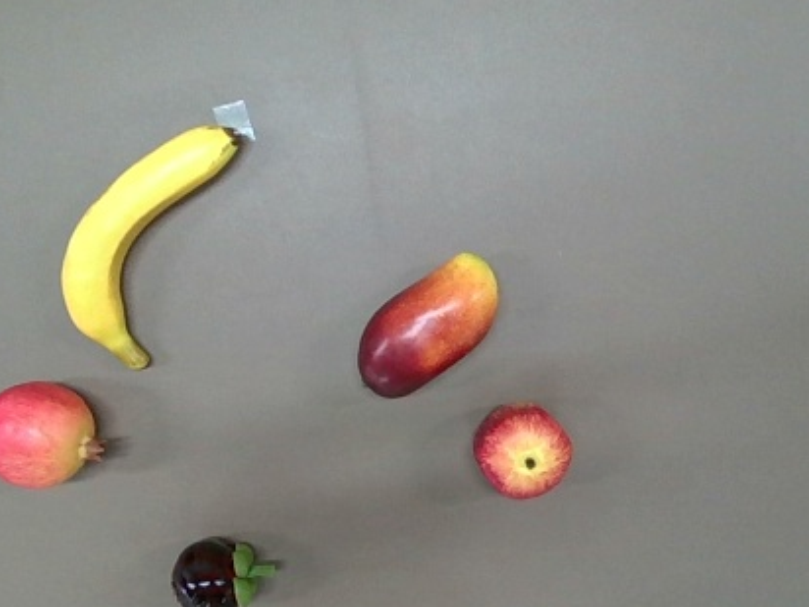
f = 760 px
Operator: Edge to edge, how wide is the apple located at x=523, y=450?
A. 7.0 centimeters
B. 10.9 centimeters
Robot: A
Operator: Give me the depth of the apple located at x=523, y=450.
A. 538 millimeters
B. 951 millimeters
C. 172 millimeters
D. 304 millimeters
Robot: A
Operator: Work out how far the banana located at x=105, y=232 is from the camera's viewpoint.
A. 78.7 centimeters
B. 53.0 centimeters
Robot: B
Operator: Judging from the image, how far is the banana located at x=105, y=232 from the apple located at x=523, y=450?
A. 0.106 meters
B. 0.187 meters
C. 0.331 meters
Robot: C
